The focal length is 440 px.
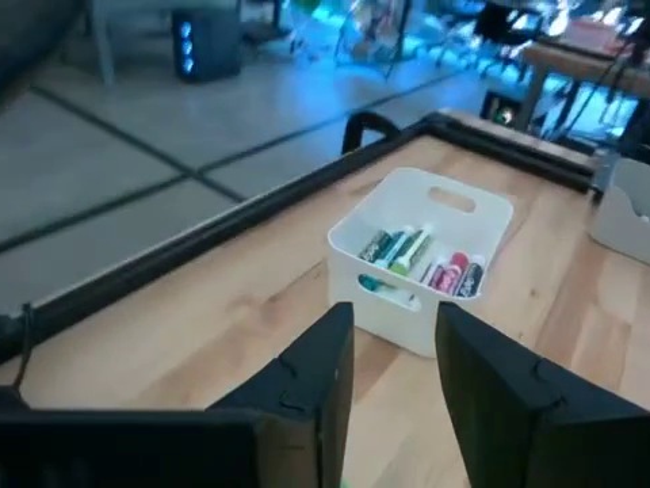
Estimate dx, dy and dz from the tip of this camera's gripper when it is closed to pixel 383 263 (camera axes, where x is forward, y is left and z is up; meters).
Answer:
(0.349, -0.044, 0.000)

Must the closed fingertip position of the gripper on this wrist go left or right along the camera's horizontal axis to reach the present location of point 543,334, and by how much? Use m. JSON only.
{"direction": "right", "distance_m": 0.201}

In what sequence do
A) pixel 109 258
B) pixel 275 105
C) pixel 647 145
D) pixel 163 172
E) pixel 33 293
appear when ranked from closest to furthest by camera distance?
pixel 647 145
pixel 33 293
pixel 109 258
pixel 163 172
pixel 275 105

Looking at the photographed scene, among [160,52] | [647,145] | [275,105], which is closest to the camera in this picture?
[647,145]

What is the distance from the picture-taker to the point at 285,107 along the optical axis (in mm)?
3355

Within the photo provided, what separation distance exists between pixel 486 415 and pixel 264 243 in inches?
17.30

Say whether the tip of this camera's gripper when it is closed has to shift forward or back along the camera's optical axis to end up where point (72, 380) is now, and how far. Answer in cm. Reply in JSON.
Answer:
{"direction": "forward", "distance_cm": 23.1}

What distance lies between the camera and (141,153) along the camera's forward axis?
2550mm

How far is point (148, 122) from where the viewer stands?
9.522 feet

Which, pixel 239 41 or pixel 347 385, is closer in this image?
pixel 347 385

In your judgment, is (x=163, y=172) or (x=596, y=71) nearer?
(x=596, y=71)

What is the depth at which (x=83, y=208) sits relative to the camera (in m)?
2.065

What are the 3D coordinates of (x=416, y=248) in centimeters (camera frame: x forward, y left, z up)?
(48.6, -10.3, -0.5)

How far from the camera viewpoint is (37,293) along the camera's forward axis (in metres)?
1.618

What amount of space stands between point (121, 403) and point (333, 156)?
253.5 cm

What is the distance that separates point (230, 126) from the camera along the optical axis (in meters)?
2.976

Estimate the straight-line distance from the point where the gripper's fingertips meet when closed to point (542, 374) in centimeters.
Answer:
4.5

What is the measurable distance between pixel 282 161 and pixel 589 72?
1.632 m

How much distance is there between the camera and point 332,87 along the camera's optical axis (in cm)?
386.7

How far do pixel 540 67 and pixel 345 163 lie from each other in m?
1.566

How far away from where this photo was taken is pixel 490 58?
424.1cm

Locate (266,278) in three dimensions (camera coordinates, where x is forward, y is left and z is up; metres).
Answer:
(0.454, 0.059, -0.035)

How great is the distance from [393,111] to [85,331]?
11.051ft

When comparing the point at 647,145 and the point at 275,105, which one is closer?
the point at 647,145

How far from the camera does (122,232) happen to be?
76.76 inches

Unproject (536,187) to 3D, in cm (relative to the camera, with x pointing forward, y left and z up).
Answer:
(69.4, -34.8, 9.2)

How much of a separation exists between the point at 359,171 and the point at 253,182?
1809mm
